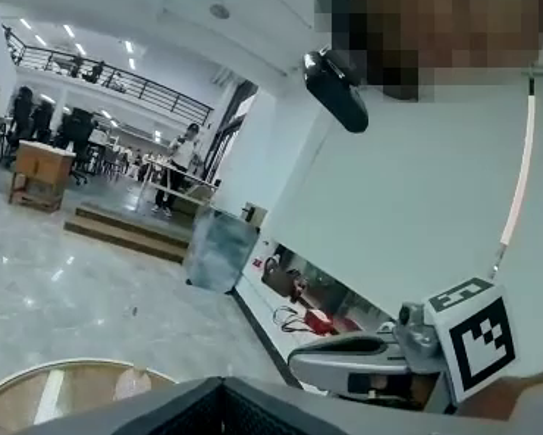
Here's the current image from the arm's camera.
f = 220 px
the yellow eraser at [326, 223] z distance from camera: not found
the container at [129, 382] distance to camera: 0.3 meters
